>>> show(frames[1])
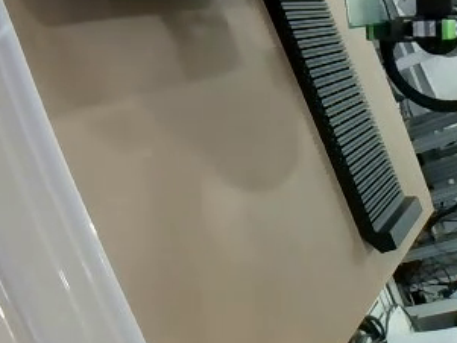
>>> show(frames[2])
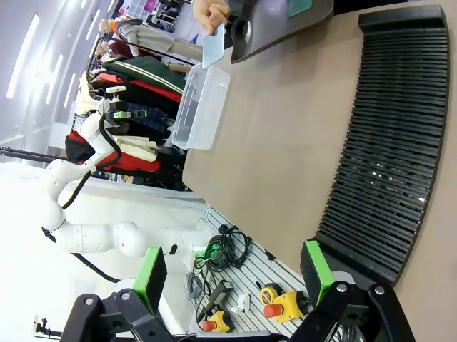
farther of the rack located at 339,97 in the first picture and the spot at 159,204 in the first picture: The rack located at 339,97 in the first picture
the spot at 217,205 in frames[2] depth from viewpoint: 0.83 meters
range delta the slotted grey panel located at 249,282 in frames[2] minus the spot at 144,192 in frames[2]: -1.40 meters
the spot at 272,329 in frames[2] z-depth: 0.68 meters
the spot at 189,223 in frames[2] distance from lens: 2.20 meters
